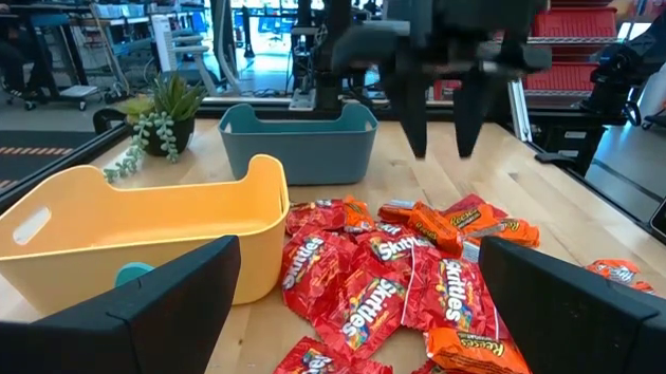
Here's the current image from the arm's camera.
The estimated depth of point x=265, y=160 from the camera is 34.2 centimeters.
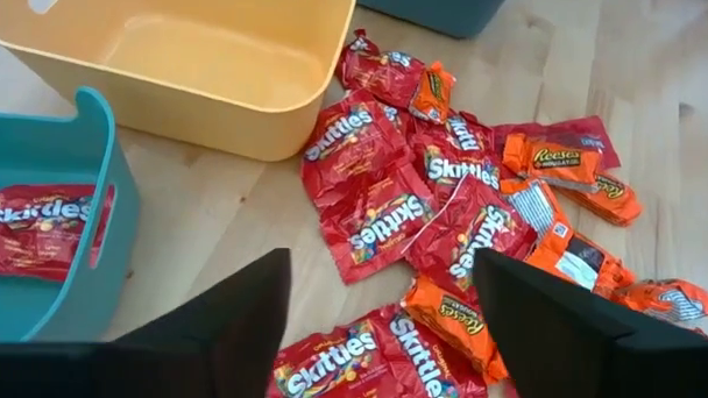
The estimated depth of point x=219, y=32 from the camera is 32.8 centimeters.
